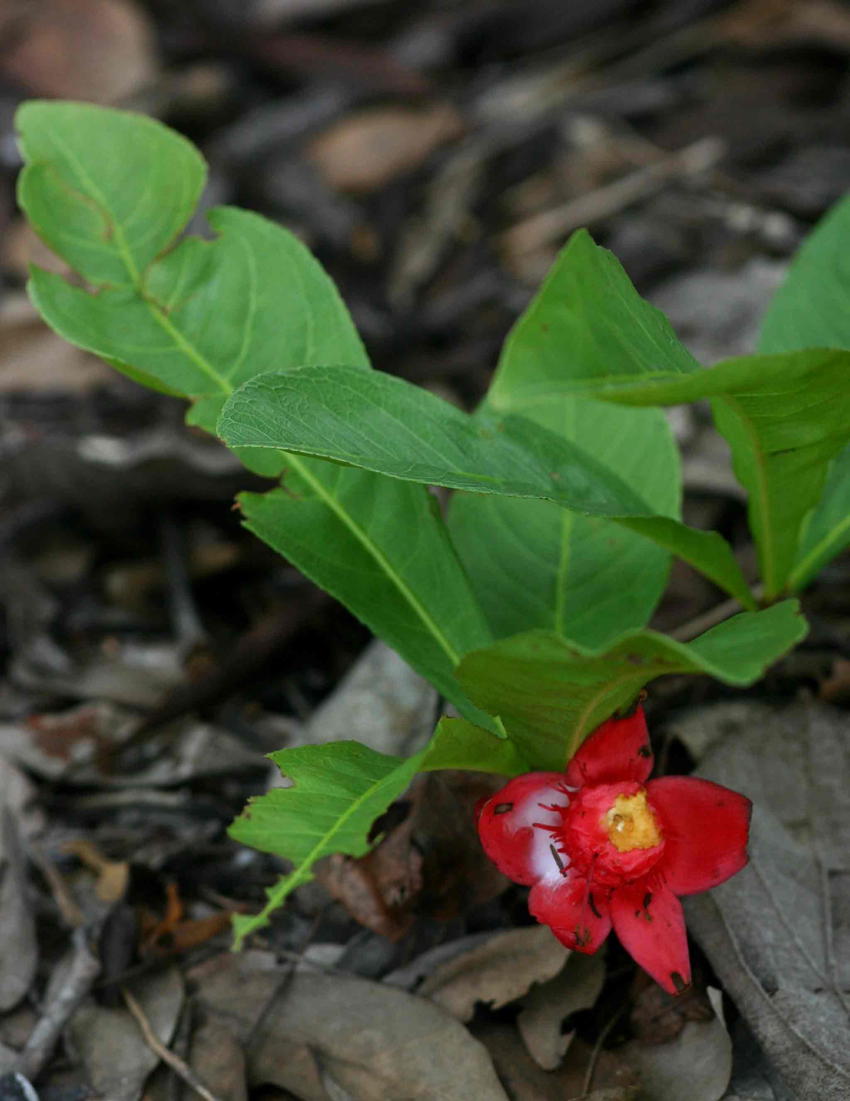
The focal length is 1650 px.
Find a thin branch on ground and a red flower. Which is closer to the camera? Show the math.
Thin branch on ground: at (61, 1006), depth ≈ 28.3 cm
Red flower: at (616, 847), depth ≈ 25.0 cm
Depths: 25.0 < 28.3
Closer: red flower
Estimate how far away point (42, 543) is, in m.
0.402
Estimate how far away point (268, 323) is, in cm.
28.8
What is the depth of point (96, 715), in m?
0.355
